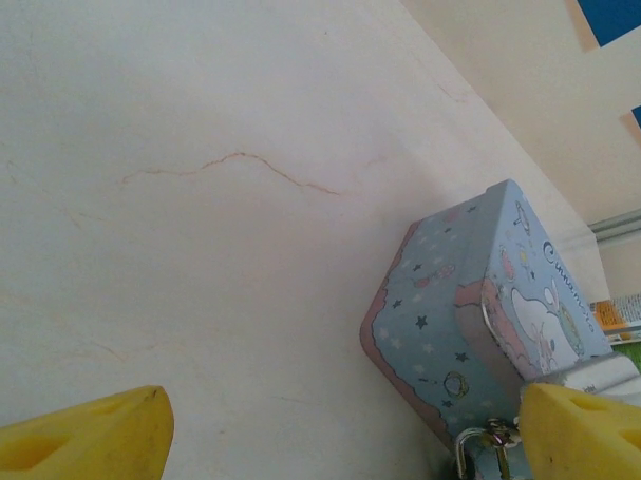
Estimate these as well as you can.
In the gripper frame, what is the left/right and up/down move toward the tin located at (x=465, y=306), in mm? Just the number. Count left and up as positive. [-55, -31]
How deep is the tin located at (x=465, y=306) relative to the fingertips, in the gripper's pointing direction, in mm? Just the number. 88
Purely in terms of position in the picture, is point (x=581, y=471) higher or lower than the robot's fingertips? lower
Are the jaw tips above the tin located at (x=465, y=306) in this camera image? no
